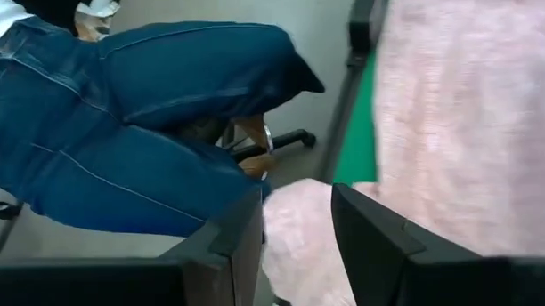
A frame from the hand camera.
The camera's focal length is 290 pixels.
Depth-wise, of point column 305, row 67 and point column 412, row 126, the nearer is point column 412, row 126.
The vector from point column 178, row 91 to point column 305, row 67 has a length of 25 centimetres.
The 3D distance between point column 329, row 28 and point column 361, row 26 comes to 111 centimetres.
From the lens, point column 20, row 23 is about 47 centimetres away.
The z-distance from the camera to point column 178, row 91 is 51 centimetres.
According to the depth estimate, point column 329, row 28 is 131 centimetres from the camera.
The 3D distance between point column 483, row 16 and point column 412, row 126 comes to 13 centimetres.
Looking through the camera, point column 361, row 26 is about 30 centimetres away.
